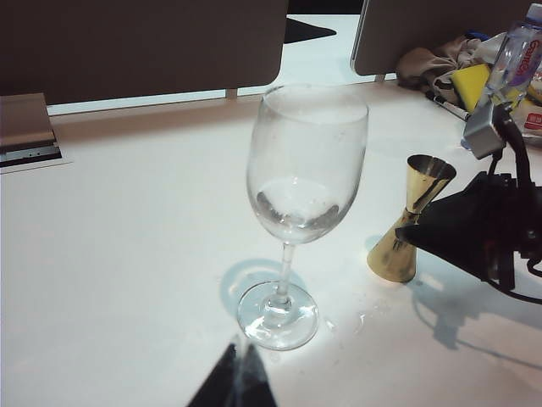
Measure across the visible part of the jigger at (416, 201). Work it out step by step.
True size ≈ 13.2 cm
Edge pixels: (385, 278), (435, 158)
Size in pixels = √((435 - 385)² + (278 - 158)²) = 130 px
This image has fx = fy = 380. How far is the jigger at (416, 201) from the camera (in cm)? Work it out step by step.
Distance from the camera = focal length · true size / size in pixels = 380 · 13.2 / 130 = 38.6 cm
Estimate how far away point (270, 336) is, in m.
0.326
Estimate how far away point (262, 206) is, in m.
0.252
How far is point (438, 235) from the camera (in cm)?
32.5
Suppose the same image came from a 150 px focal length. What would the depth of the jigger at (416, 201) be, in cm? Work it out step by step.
Distance from the camera = focal length · true size / size in pixels = 150 · 13.2 / 130 = 15.2 cm
